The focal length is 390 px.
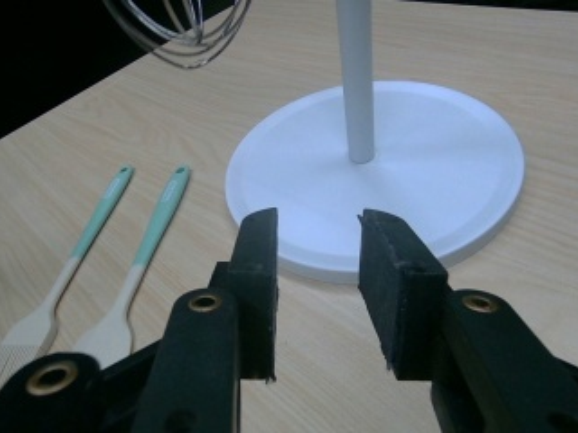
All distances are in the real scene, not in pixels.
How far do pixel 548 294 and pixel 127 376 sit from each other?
210 millimetres

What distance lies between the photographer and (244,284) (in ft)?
0.242

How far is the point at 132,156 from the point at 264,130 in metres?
0.136

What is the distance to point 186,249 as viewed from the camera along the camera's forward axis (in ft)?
0.904

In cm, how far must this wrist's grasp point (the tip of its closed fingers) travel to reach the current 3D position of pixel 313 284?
12.7

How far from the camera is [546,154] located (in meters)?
0.267

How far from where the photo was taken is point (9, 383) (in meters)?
0.055

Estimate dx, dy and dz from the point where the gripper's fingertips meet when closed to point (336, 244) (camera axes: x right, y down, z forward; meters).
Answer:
(0.021, 0.010, 0.125)

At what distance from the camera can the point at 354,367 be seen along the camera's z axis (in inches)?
7.72

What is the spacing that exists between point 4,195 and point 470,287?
41.0cm

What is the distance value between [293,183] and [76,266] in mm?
169

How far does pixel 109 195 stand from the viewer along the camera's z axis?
1.074ft

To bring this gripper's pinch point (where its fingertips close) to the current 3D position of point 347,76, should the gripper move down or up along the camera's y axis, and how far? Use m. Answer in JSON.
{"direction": "up", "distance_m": 0.092}

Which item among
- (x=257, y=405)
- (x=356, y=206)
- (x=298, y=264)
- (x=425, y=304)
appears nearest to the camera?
(x=425, y=304)

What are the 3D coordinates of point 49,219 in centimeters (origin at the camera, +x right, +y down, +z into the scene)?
(-20.5, 0.2, 33.4)

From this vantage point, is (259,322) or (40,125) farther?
(40,125)

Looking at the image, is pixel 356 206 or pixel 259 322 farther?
pixel 356 206

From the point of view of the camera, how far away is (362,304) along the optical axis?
219mm

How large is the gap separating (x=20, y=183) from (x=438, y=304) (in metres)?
0.432

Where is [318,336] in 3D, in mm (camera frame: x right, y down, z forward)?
(16, 65, 211)

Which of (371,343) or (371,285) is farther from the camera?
(371,343)

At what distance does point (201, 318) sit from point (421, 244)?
4.7 centimetres

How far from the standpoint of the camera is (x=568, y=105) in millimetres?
297

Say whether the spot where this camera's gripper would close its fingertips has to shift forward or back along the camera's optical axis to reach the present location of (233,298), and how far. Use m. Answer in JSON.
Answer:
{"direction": "back", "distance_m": 0.042}

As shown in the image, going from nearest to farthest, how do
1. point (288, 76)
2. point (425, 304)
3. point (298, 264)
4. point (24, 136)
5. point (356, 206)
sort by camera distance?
point (425, 304)
point (298, 264)
point (356, 206)
point (288, 76)
point (24, 136)

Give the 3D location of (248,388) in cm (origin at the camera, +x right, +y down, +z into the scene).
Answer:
(-2.1, 8.8, 19.9)

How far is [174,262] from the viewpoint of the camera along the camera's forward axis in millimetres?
270
